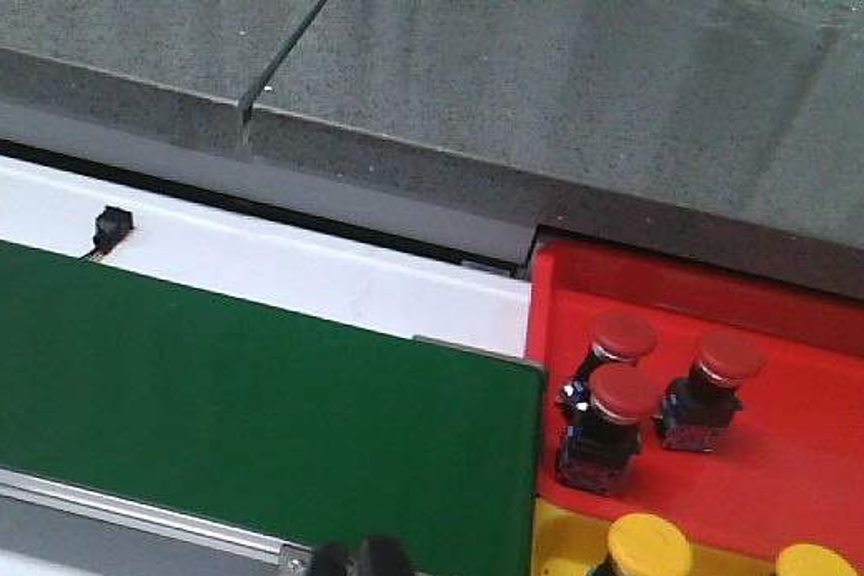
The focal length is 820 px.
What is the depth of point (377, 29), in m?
0.688
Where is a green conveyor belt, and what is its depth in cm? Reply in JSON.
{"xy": [287, 425], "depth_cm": 40.7}
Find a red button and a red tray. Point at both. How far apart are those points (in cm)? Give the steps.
Red button: at (625, 333), depth ≈ 47.3 cm
Red tray: at (798, 470), depth ≈ 51.7 cm
Offset across the image ≈ 14.8 cm
Depth offset = 51.7 - 47.3 = 4.4 cm
Straight-line distance = √(offset across the image² + depth offset²) = √(14.8² + 4.4²) = 15.4 cm
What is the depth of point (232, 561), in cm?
42.9
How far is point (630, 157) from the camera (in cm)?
58.6
